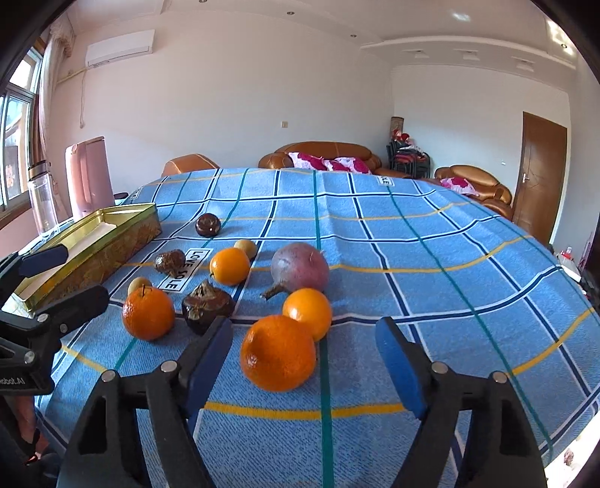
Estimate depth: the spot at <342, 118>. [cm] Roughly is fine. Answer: The depth is 309 cm.
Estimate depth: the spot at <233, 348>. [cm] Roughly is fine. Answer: The depth is 15 cm.
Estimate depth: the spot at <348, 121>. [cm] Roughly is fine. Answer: The depth is 318 cm.
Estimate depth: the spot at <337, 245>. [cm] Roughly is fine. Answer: The depth is 29 cm.
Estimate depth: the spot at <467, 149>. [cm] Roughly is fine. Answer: The depth is 282 cm.
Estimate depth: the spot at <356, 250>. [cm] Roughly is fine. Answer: The depth is 29 cm.
